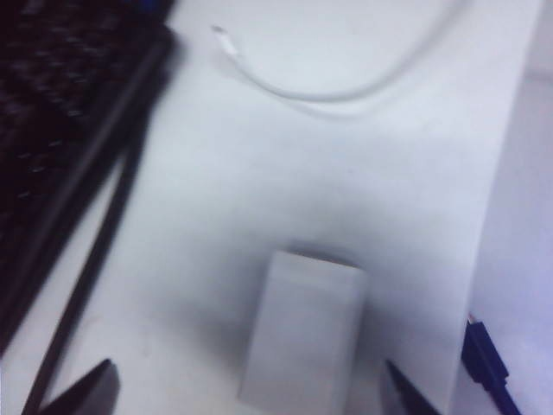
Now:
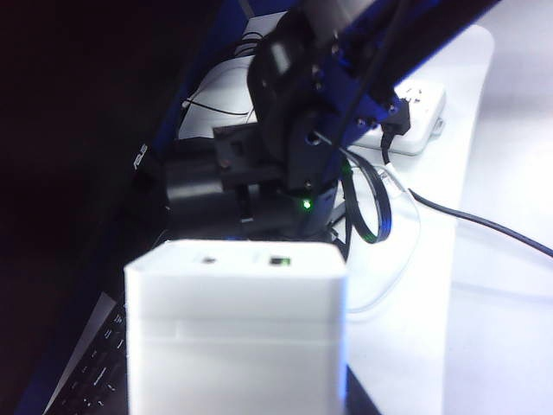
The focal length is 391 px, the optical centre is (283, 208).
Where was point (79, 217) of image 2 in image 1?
out of view
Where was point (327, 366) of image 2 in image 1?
moved
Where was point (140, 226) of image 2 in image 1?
out of view
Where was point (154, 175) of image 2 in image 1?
out of view
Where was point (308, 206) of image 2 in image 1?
out of view
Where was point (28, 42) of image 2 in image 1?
out of view
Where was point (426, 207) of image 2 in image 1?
out of view
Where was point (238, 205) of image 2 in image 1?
out of view
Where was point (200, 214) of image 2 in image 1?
out of view
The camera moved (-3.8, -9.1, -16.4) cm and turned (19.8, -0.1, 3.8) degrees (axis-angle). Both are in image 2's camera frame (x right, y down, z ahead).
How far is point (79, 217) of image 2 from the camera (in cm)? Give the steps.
Match in image 1: out of view, so can't triangulate
Depth by eye: about 36.2 cm
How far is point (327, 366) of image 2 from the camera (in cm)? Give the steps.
Match in image 1: it moved, so can't triangulate
Depth by eye: about 7.3 cm
